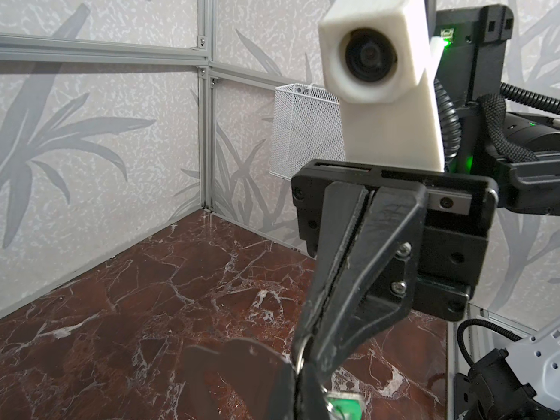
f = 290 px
camera-to-point at (x=230, y=77) distance = 74.1 centimetres.
the point at (x=450, y=297) depth (from camera) = 13.8 centimetres.
real distance the point at (x=104, y=203) to the point at (x=288, y=371) = 69.5 centimetres.
farther one between the point at (x=288, y=371) and the point at (x=195, y=273) = The point at (x=195, y=273).
camera depth of the point at (x=104, y=203) = 66.2 centimetres.
the point at (x=101, y=270) observed depth = 62.7 centimetres.
